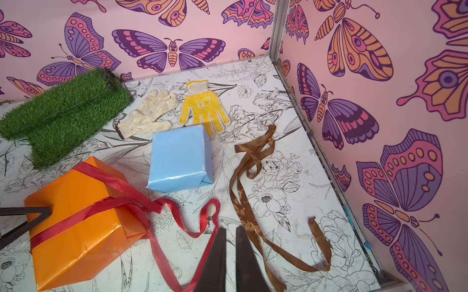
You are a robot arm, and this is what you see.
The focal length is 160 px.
Where should a robot be, left or right of the red ribbon located at <135, 201>, to pull it away from the side edge of the picture it's nearest?
Right
Where would you grab the red ribbon located at <135, 201>, its right or left side, to pull it out toward the nearest side edge of the image?
Left
